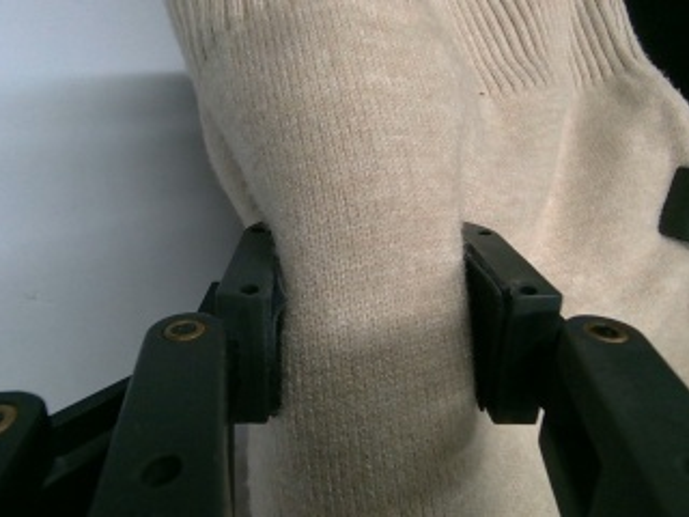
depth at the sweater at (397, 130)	9 centimeters
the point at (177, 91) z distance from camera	18 centimeters
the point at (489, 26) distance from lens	15 centimeters
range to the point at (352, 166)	9 centimeters
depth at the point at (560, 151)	17 centimeters
